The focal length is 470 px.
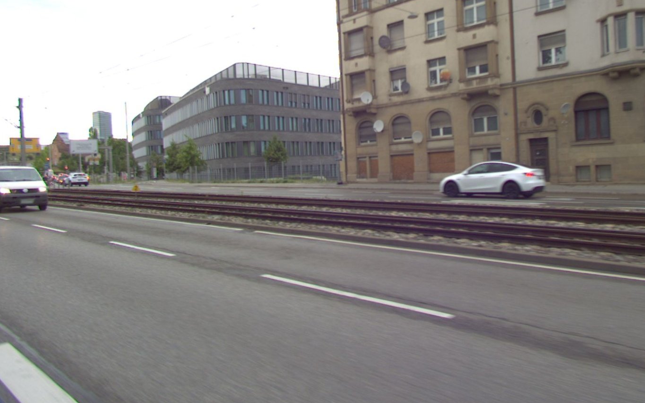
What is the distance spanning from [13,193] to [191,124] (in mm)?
59047

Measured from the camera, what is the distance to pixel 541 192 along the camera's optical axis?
60.5ft

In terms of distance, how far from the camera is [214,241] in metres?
10.9

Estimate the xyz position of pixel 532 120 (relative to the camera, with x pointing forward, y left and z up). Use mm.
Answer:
(26887, -12470, 4687)

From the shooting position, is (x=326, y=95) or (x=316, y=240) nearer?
(x=316, y=240)

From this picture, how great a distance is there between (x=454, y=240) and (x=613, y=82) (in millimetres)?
20381

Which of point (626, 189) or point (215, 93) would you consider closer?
point (626, 189)

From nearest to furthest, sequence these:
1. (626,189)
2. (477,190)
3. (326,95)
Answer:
(477,190) → (626,189) → (326,95)

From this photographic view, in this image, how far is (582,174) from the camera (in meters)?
25.4

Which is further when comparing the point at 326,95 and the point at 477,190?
the point at 326,95

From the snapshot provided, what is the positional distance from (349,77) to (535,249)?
98.8ft

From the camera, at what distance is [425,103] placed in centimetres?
3204

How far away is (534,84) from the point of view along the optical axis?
1043 inches

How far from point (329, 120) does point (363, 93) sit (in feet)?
143

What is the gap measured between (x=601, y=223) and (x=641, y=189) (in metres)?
13.8

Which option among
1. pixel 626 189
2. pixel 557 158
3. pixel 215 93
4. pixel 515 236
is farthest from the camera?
pixel 215 93

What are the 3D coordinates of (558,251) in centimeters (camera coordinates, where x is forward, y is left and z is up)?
(744, -383, -79)

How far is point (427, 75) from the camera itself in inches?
1255

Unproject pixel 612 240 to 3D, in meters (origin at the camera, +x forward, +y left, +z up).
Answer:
(8.35, -5.35, -0.72)

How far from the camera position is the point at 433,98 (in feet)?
103

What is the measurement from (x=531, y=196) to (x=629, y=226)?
28.8ft

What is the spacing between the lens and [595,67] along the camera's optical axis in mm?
24111

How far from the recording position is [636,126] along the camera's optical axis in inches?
904
